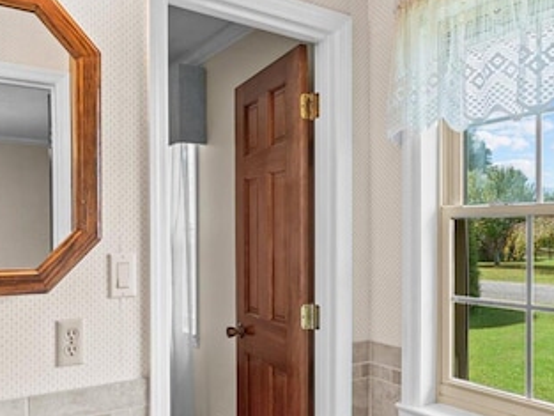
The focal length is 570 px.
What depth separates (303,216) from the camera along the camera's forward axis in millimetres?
2063

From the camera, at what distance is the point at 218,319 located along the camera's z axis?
3014 mm

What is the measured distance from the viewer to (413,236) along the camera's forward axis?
6.18ft

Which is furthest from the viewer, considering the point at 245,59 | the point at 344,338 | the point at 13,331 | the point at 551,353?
the point at 245,59

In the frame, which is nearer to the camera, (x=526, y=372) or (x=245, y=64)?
(x=526, y=372)

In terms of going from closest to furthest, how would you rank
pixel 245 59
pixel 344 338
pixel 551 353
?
pixel 551 353 < pixel 344 338 < pixel 245 59

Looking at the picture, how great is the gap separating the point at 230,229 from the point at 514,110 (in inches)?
64.4

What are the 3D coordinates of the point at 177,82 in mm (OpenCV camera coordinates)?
(-550, -686, 3147)

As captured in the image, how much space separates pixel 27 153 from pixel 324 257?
3.46 feet

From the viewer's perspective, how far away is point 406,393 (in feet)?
6.12

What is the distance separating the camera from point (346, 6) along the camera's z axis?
203 centimetres

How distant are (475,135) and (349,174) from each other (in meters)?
0.42

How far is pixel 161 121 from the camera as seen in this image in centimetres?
157

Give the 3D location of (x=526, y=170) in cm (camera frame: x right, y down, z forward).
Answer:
(73, -11, 170)

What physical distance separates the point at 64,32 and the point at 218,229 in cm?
169

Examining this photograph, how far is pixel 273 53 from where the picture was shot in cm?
251

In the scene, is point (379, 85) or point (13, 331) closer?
point (13, 331)

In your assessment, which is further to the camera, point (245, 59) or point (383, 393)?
point (245, 59)

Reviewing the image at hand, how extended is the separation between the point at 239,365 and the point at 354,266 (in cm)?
94

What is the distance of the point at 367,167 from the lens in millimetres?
2066

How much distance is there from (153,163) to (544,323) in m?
1.20

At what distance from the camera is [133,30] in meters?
1.55

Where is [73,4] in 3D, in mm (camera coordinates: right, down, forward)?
(-519, -514, 1455)
